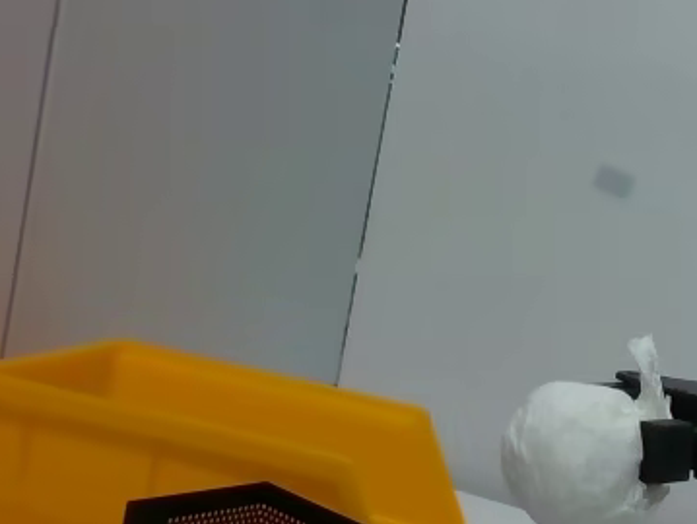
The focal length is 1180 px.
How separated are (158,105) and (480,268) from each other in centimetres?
34.2

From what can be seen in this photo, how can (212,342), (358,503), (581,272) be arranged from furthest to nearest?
(581,272) > (212,342) > (358,503)

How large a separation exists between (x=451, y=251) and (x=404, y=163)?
83 mm

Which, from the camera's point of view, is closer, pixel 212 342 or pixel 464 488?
pixel 212 342

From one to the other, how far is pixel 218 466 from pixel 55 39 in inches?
9.79

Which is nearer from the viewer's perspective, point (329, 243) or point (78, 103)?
point (78, 103)

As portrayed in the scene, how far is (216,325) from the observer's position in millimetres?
816

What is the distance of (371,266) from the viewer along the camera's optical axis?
987 millimetres

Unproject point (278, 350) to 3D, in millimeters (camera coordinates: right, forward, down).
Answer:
(-53, 901, 67)

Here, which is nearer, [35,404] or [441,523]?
[35,404]

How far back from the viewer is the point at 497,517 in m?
0.87

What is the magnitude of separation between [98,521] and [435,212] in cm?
49.5

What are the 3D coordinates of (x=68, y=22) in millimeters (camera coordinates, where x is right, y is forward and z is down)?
(-145, 626, -125)

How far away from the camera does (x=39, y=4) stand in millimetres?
605

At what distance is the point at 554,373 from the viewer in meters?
0.93

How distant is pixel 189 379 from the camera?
650mm

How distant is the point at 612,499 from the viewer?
1.379 ft

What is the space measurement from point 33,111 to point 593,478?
352mm

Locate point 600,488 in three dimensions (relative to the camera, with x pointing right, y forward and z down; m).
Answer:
(0.090, 0.419, 0.081)

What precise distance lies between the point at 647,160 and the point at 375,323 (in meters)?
0.26

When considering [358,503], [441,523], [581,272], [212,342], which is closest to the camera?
[358,503]

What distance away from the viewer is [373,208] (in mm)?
985

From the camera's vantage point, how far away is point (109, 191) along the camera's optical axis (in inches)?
26.88
